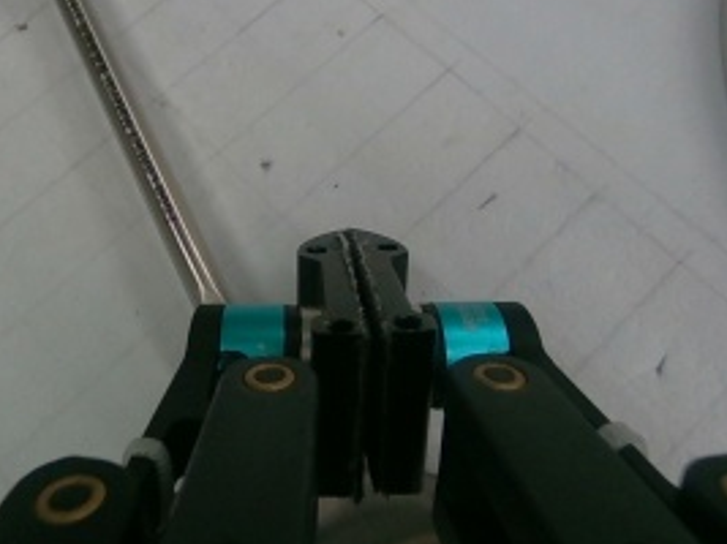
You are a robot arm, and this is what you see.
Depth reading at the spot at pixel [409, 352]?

3.0 inches.

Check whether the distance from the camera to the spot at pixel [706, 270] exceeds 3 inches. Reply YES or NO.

YES.

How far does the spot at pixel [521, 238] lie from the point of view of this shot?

4.6 inches.

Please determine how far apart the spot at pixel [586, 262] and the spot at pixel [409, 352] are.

2.2 inches.

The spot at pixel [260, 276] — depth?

4.5 inches.

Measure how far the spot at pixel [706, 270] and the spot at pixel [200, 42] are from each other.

4.4 inches.

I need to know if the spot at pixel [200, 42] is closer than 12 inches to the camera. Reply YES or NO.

YES.

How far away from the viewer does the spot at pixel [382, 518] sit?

3.9 inches.

